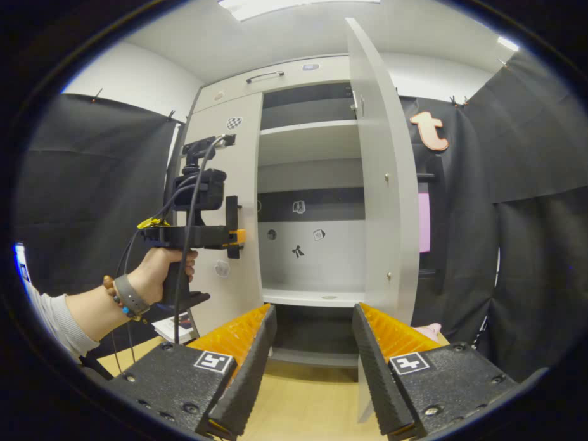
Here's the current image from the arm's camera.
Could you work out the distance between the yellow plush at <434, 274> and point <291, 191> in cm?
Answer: No yellow plush in view.
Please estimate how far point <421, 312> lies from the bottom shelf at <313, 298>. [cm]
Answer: 75.7
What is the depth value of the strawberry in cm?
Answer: No strawberry in view.
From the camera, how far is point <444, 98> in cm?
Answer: 74.5
